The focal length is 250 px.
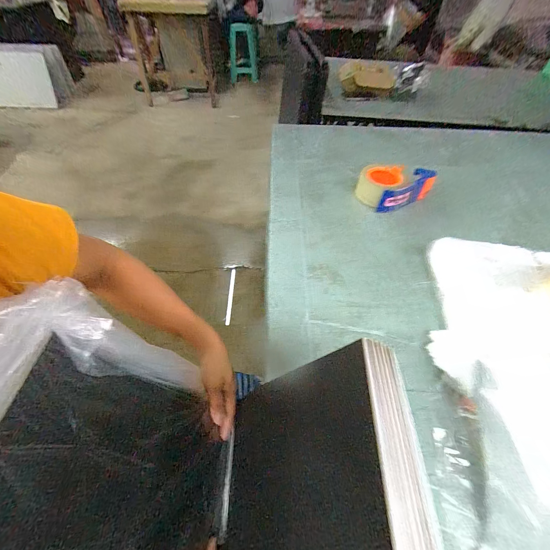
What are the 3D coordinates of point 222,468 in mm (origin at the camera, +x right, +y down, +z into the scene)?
(-80, 292, 374)

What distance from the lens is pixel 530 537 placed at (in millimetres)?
214

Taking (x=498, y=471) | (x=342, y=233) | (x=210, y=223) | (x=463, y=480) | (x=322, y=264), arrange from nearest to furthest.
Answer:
(x=498, y=471), (x=463, y=480), (x=322, y=264), (x=342, y=233), (x=210, y=223)

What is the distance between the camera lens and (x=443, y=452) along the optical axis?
0.28 m

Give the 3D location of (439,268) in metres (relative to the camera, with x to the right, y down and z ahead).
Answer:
(0.281, -0.011, 0.423)

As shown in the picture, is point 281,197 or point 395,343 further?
point 281,197

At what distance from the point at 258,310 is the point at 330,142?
0.92m

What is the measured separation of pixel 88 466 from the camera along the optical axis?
183 millimetres

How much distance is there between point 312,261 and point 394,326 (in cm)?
17.6

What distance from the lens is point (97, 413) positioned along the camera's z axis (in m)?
0.18

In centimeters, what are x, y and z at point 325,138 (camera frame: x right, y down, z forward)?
(16.3, -43.7, 79.4)

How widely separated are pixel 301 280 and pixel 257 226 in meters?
1.40

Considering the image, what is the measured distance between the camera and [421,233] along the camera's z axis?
1.714 ft

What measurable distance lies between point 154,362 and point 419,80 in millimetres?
1806

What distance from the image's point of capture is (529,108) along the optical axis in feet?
4.79

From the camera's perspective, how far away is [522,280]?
1.336 ft

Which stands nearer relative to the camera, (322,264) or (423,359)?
(423,359)

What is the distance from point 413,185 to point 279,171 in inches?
12.73

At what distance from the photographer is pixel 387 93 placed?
145.1 cm

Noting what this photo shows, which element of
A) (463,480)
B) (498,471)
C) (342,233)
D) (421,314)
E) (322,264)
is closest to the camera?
(498,471)

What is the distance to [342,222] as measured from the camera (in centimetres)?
52.7

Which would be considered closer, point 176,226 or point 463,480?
point 463,480

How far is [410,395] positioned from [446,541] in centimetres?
13.3
